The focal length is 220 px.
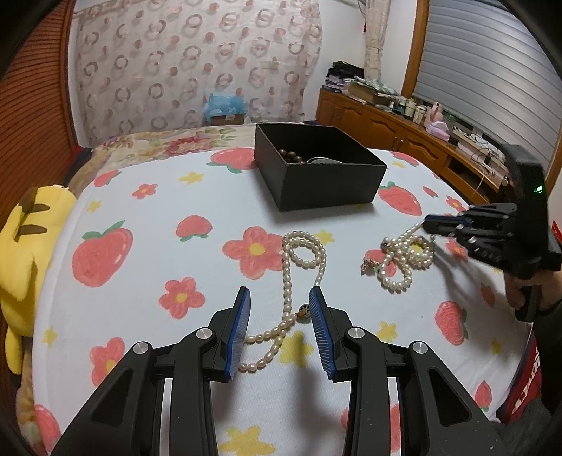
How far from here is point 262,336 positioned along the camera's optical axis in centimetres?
13.4

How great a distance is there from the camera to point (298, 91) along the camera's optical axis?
178.0 cm

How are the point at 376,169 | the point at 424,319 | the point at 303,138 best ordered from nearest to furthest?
1. the point at 424,319
2. the point at 376,169
3. the point at 303,138

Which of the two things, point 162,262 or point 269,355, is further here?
point 162,262

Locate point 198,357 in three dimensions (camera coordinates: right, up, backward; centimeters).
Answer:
(-2.9, -4.2, -6.4)

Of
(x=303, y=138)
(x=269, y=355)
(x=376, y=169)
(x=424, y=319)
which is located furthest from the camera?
(x=303, y=138)

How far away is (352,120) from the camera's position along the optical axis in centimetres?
163.4

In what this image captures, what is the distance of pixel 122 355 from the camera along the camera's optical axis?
104 millimetres

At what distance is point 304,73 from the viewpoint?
5.429 feet

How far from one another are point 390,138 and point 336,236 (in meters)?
1.53

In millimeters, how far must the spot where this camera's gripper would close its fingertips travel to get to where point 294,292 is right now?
33

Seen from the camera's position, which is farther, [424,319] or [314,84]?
[314,84]

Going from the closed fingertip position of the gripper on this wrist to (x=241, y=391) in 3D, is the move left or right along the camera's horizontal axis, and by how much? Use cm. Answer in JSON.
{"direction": "left", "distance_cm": 2.4}

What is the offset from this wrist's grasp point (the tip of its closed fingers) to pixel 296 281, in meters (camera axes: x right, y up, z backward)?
(0.013, 0.001, -0.039)

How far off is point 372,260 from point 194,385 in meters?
0.17

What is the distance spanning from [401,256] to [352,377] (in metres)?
0.17

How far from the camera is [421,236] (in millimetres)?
222

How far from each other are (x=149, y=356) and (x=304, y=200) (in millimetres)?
196

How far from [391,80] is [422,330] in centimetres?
226.0

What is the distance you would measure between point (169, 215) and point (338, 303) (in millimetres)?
184

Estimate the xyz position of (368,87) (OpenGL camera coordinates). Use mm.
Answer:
(710, 1220, -1324)

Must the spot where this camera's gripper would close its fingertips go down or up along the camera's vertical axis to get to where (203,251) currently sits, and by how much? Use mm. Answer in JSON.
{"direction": "up", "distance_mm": 24}

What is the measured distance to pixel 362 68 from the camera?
155.2 cm

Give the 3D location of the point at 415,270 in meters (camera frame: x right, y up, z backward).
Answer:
(0.138, -0.033, -0.189)

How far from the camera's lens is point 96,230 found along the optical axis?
0.18 m

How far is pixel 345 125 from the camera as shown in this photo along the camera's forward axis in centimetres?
172.4

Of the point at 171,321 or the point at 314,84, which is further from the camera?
the point at 314,84
